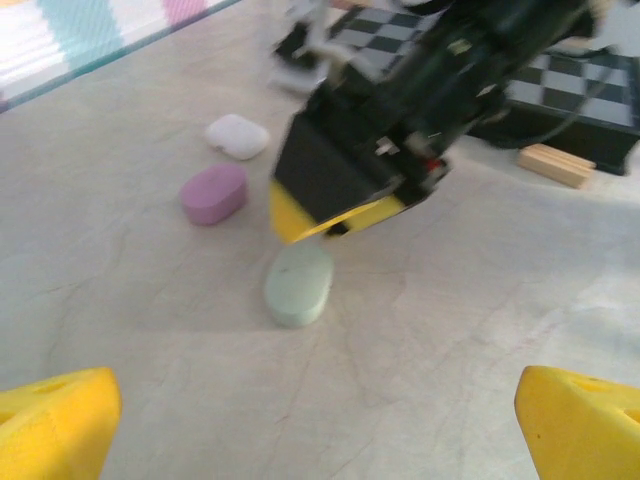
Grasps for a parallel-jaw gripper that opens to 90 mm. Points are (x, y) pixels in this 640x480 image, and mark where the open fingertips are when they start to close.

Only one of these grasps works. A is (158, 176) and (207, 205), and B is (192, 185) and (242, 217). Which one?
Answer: B

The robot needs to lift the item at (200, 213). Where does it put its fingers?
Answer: [[182, 180], [263, 214]]

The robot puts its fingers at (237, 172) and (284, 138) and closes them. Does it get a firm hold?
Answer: No

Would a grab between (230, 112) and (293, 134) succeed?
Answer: No

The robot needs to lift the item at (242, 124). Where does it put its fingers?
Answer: [[205, 165], [268, 123]]

